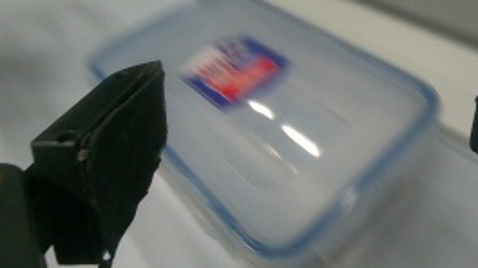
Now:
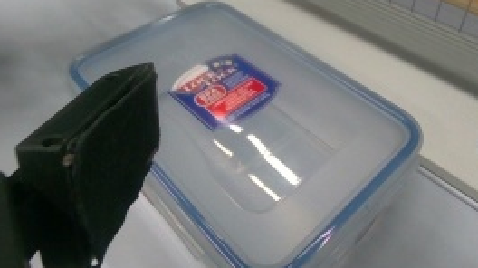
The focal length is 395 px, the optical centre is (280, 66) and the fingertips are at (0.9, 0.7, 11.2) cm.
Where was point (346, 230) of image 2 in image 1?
[360, 203]
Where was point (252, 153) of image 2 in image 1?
[264, 130]
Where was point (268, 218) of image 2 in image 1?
[281, 194]
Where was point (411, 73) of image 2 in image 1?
[436, 44]
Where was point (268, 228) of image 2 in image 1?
[280, 205]
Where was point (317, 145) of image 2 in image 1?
[332, 120]
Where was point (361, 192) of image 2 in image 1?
[375, 165]
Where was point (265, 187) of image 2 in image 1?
[278, 164]
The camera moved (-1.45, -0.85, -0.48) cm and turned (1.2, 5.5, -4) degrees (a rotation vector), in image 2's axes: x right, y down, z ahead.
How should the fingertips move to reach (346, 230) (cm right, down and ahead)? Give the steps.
Match in image 1: (360, 203)
Lens distortion: small
With the camera's turn undone = (360, 203) rotated by (-1.2, -5.5, 4) degrees = (312, 214)
Parallax in x = 312 - 346 = -34 px
Pixels from centre = 312 - 280 = 32 px
Depth = (focal length · move right - pixels from centre · move ahead) / parallax = (395 · (-1.45) - 32 · (-0.48)) / (-34) = (-572.75 - (-15.36)) / (-34) = -557.39 / (-34) = 16.4 cm
Right of the camera = (x - centre x) · depth / focal length = (346 - 280) · 16.4 / 395 = 2.7 cm
Down from the camera = (y - centre y) · depth / focal length = (230 - 66) · 16.4 / 395 = 6.8 cm
From the fingertips = (right, down, depth) - fingertips = (2.7, 6.8, 16.4) - (0.9, 0.7, 11.2) = (1.8, 6.1, 5.2) cm
Between the fingers? no
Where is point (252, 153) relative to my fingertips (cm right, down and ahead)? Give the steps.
Match in image 1: (264, 130)
Lens distortion: small
With the camera's turn undone = (264, 130) rotated by (-1.2, -5.5, 4) degrees = (221, 137)
Parallax in x = 221 - 252 = -31 px
Pixels from centre = 221 - 280 = -59 px
Depth = (focal length · move right - pixels from centre · move ahead) / parallax = (395 · (-1.45) - (-59) · (-0.48)) / (-31) = (-572.75 - 28.32) / (-31) = -601.07 / (-31) = 19.4 cm
Right of the camera = (x - centre x) · depth / focal length = (252 - 280) · 19.4 / 395 = -1.4 cm
Down from the camera = (y - centre y) · depth / focal length = (153 - 66) · 19.4 / 395 = 4.3 cm
From the fingertips = (right, down, depth) - fingertips = (-1.4, 4.3, 19.4) - (0.9, 0.7, 11.2) = (-2.3, 3.6, 8.2) cm
Between the fingers? no
